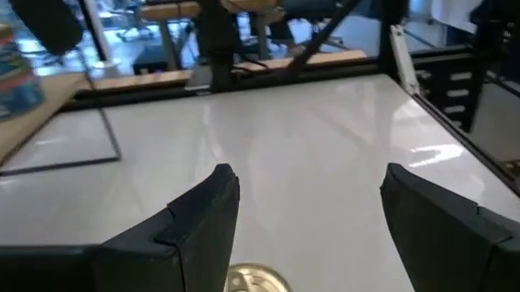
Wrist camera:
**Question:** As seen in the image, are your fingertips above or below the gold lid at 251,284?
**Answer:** above

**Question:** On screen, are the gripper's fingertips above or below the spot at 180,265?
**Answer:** above

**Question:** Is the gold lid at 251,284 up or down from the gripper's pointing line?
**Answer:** down

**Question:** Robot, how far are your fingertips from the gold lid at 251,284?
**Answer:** 19.0 cm

